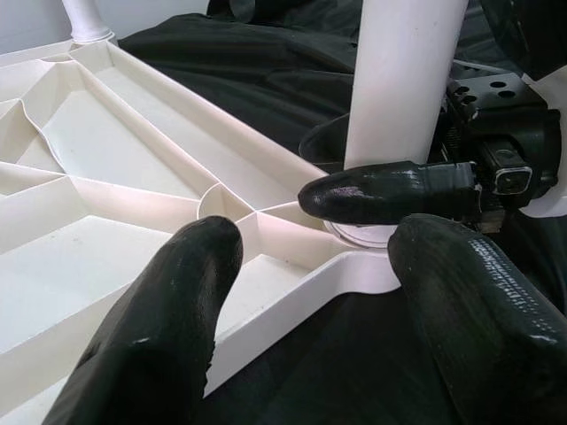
Query: Checking: how far is the point at (x=551, y=179) from my camera right now? No need to be exact. Don't use digits.
Result: One hundred thirty-two millimetres
Query: Compare the depth of the point at (x=459, y=255) and the point at (x=51, y=251); which is closer to the camera?
Result: The point at (x=459, y=255)
Query: Which is the closer of the two, the point at (x=168, y=271) or the point at (x=410, y=295)?
Result: The point at (x=168, y=271)
